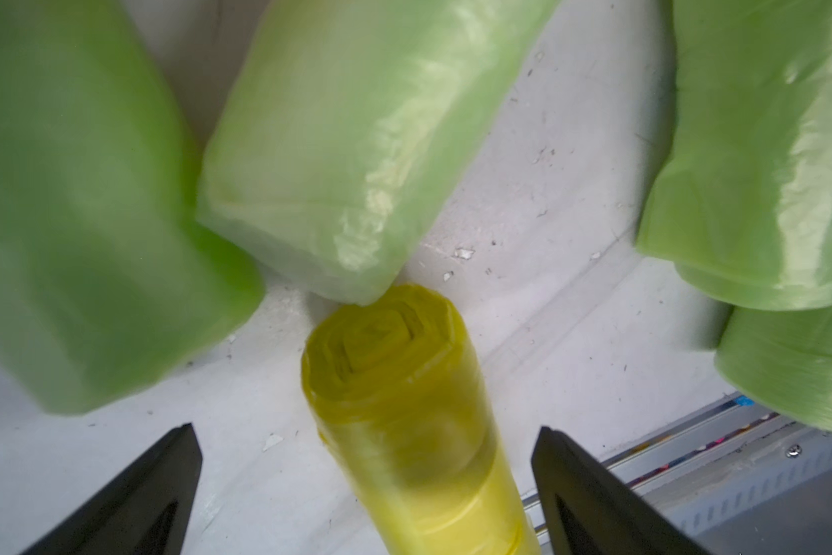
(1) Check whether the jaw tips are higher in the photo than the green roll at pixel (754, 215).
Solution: No.
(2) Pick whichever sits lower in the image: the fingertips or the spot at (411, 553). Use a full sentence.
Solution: The spot at (411, 553) is lower in the image.
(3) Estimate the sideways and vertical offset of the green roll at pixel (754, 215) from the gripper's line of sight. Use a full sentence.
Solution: Depth aside, aligning with the green roll at pixel (754, 215) needs a move of 10.9 centimeters right and 5.5 centimeters up.
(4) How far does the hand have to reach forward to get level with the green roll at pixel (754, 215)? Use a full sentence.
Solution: The forward offset of the green roll at pixel (754, 215) from the gripper's fingertips along the gripper's axis is 3.1 centimeters.
